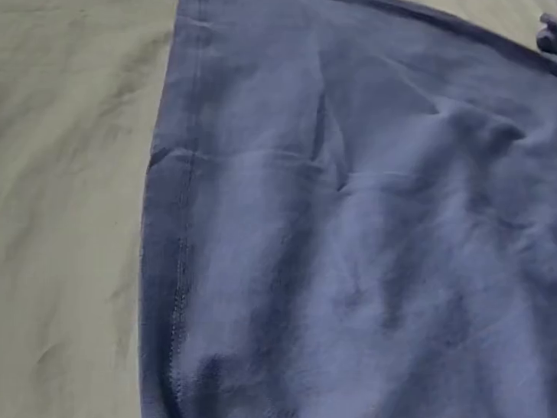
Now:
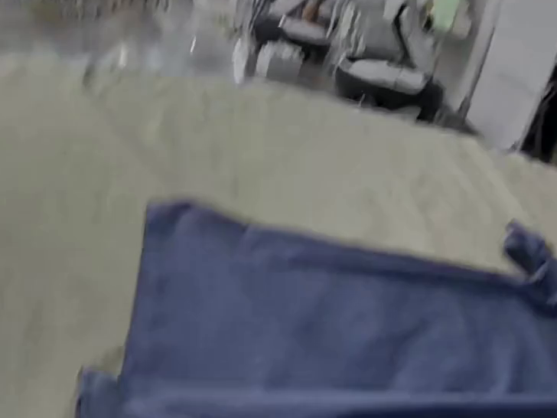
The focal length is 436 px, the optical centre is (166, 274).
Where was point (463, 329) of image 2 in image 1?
[505, 77]
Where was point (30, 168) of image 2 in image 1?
out of view
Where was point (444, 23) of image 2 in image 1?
out of view
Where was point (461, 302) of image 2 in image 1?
[501, 59]
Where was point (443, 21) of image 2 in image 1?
out of view
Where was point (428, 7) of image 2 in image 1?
out of view
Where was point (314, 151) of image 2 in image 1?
out of view
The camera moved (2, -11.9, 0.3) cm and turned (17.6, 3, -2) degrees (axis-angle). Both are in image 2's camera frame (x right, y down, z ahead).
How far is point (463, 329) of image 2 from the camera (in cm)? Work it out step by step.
Match in image 1: (505, 77)
Lens distortion: too large to triangulate
Depth: about 33.4 cm
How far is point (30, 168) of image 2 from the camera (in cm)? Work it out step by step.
Match in image 1: out of view, so can't triangulate
Depth: about 44.9 cm
